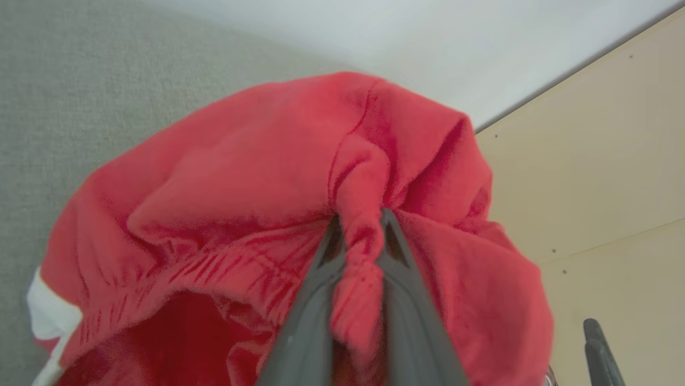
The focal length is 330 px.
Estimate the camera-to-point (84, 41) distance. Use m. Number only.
0.225
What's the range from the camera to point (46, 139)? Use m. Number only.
0.184
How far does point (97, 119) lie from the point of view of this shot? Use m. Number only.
0.212
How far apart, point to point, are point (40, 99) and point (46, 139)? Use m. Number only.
0.030
